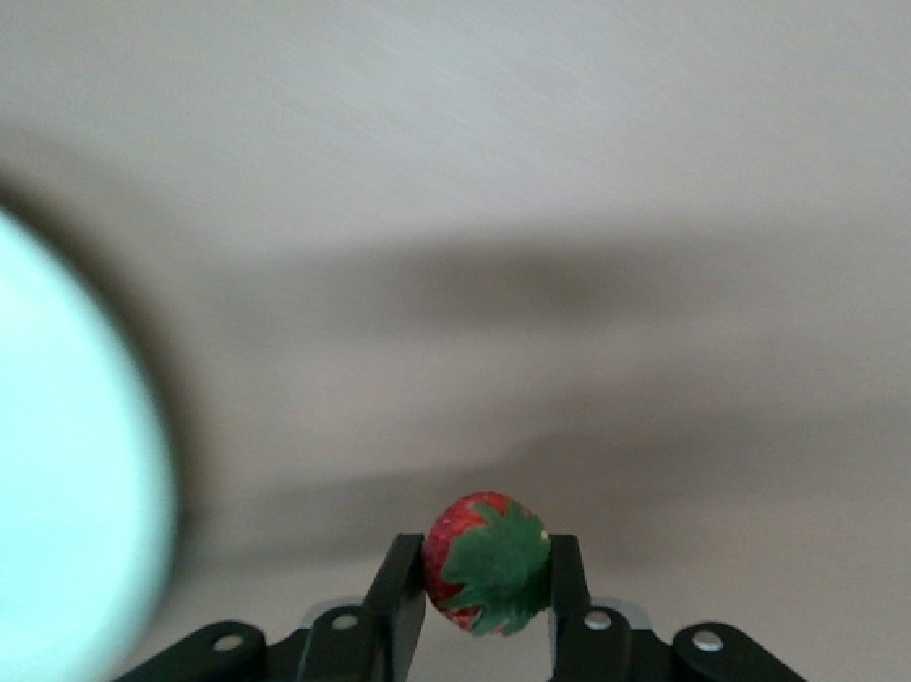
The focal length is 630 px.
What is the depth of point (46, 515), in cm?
20.5
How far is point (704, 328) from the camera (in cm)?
20.3
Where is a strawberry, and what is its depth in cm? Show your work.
Pixel: (488, 546)
Edges: (487, 491), (487, 632)
Apparent size = 632 - 491 = 141 px
Real size ≈ 3.2 cm
Depth = focal length * real size / apparent size = 630 * 3.2 / 141 = 14.3 cm
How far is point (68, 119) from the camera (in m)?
0.184
